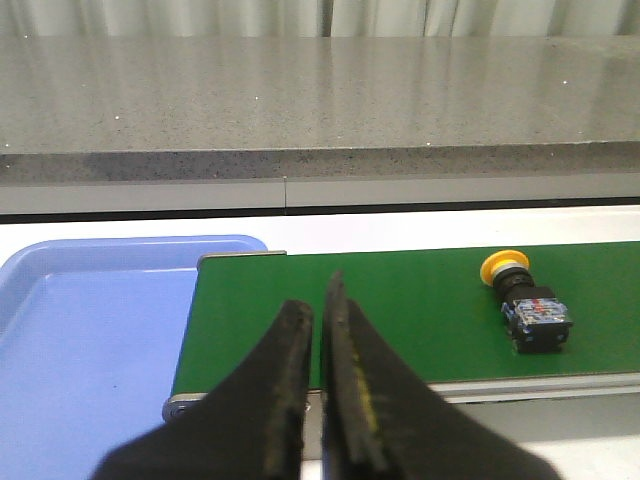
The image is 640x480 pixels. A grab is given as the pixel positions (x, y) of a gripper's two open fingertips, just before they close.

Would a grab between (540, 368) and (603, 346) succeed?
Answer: No

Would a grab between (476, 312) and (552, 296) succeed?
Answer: Yes

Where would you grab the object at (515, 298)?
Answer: [[475, 319], [574, 314]]

